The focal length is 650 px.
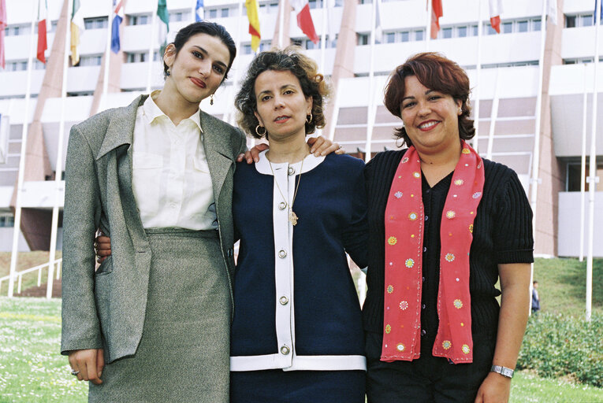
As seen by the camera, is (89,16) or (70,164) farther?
(89,16)

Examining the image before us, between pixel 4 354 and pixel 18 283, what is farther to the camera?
pixel 18 283

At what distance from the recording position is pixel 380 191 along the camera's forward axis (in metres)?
3.24

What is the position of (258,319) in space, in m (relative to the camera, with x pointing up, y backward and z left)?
(-0.58, -3.20, 0.21)

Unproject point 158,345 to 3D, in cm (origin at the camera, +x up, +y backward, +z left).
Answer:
(-70, -314, 69)

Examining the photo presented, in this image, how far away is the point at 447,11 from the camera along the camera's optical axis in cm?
2761

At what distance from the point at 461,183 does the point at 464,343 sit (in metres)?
0.72

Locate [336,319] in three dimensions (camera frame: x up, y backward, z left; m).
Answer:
(-0.57, -3.15, -0.17)

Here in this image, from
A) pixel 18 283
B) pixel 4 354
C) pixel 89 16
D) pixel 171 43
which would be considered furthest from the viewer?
pixel 89 16

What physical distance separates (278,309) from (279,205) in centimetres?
52

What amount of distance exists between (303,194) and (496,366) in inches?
48.3

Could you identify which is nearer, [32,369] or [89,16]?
[32,369]

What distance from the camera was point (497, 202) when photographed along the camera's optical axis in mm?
2939

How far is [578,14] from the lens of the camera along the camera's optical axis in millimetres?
26250

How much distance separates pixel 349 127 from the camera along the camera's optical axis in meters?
27.3

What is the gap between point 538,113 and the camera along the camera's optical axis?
57.8ft

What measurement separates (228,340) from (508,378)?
4.38 feet

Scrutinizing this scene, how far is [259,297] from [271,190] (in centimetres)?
56

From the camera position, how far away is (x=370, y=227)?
319 centimetres

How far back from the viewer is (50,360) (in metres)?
8.62

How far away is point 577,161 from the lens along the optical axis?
27.5 metres

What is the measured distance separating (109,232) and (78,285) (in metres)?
0.31

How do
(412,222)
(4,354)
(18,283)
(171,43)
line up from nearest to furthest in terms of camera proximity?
1. (412,222)
2. (171,43)
3. (4,354)
4. (18,283)
